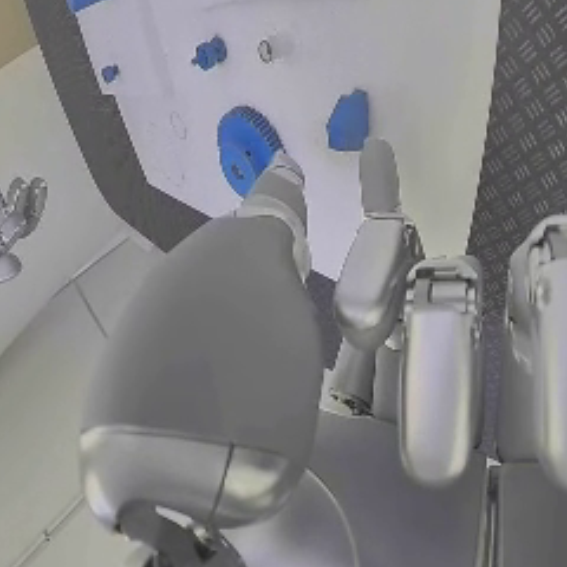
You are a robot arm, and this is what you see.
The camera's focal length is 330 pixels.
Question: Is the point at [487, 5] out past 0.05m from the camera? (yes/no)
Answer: Yes.

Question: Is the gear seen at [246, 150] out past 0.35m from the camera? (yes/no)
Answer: No.

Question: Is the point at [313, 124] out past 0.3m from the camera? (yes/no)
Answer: No.

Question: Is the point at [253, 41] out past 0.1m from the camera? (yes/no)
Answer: Yes.

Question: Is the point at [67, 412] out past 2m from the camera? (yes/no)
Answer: No.

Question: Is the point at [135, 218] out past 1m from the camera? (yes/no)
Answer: No.

